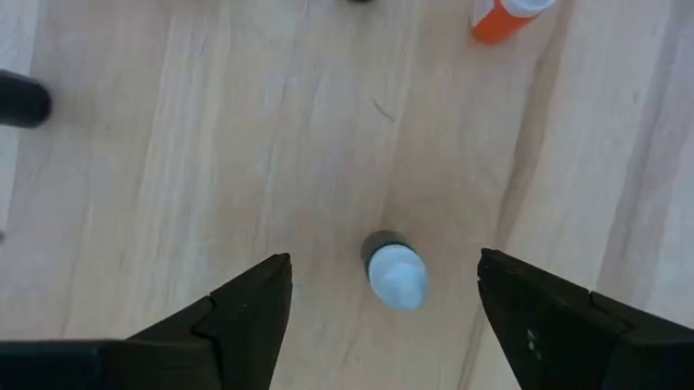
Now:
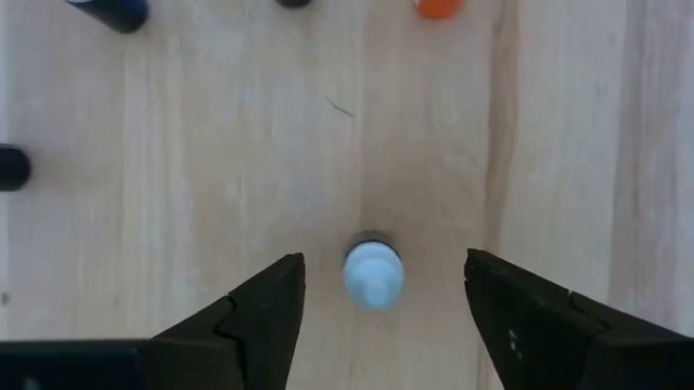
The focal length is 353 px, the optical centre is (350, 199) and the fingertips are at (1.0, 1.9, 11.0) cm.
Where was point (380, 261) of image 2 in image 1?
[409, 266]
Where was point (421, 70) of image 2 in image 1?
[463, 89]
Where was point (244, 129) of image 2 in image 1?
[284, 111]
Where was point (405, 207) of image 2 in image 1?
[425, 214]
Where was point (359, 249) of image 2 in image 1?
[386, 249]
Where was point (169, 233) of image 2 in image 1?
[189, 200]
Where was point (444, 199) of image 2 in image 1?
[462, 212]
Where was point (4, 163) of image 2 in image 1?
[28, 97]
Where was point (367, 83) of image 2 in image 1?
[411, 92]
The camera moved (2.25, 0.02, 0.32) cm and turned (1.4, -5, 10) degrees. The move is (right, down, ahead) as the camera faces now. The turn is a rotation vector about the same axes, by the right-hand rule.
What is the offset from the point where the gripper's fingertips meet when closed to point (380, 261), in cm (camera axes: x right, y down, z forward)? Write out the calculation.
In image 1: (409, 266)
Lens distortion: small
Corrected for the turn = (409, 266) rotated by (-1.4, 5, -10) degrees = (453, 262)
Parallax in x = 453 − 380 = 73 px
Pixels from centre = 453 − 350 = 103 px
Depth = (focal length × move right − pixels from centre × move ahead) / parallax = (353 × 2.25 − 103 × 0.32) / 73 = (794.25 − 32.96) / 73 = 761.29 / 73 = 10.4 cm
Right of the camera = (x − centre x) × depth / focal length = (380 − 350) × 10.4 / 353 = 0.9 cm
Down from the camera = (y − centre y) × depth / focal length = (261 − 199) × 10.4 / 353 = 1.8 cm
From the fingertips = (right, down, depth) − fingertips = (0.9, 1.8, 10.4) − (1.0, 1.9, 11.0) = (-0.1, -0.1, -0.6) cm
Between the fingers? yes
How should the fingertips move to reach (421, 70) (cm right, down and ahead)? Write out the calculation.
In image 1: (463, 89)
Lens distortion: small
Corrected for the turn = (463, 89) rotated by (-1.4, 5, -10) degrees = (476, 74)
Parallax in x = 476 − 421 = 55 px
Pixels from centre = 476 − 350 = 126 px
Depth = (focal length × move right − pixels from centre × move ahead) / parallax = (353 × 2.25 − 126 × 0.32) / 55 = (794.25 − 40.32) / 55 = 753.93 / 55 = 13.7 cm
Right of the camera = (x − centre x) × depth / focal length = (421 − 350) × 13.7 / 353 = 2.8 cm
Down from the camera = (y − centre y) × depth / focal length = (70 − 199) × 13.7 / 353 = -5.0 cm
From the fingertips = (right, down, depth) − fingertips = (2.8, -5.0, 13.7) − (1.0, 1.9, 11.0) = (1.8, -6.9, 2.7) cm
Between the fingers? no
